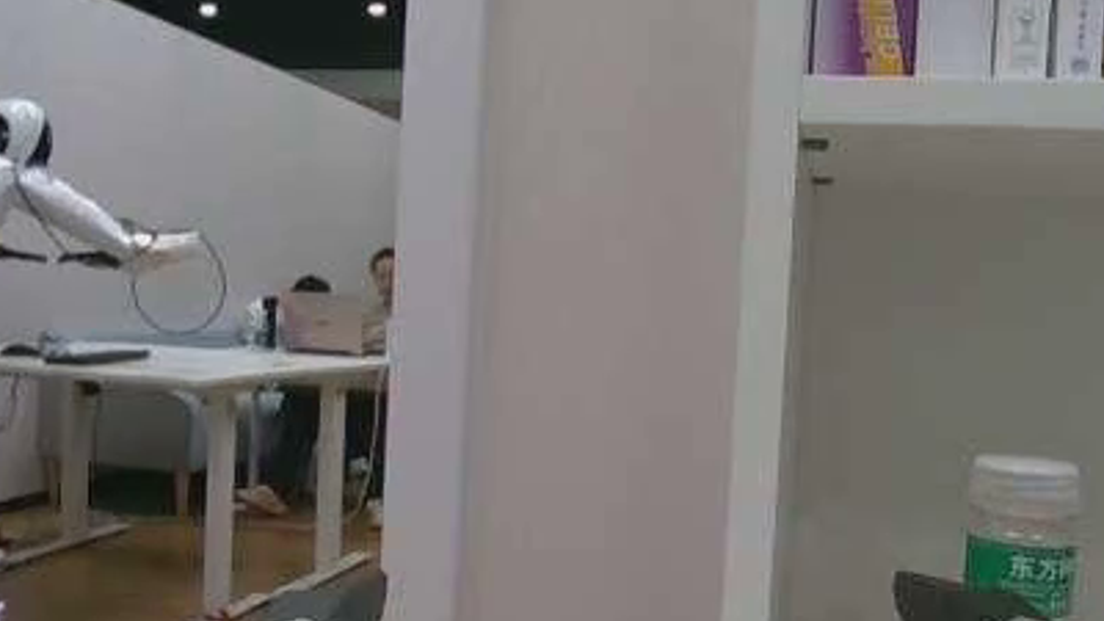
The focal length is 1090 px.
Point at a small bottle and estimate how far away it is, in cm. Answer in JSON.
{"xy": [1019, 547], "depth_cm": 41.0}
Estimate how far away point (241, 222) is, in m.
5.457
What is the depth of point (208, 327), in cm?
470.1
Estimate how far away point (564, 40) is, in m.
0.686
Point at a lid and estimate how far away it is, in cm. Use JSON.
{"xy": [1028, 487], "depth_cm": 41.1}
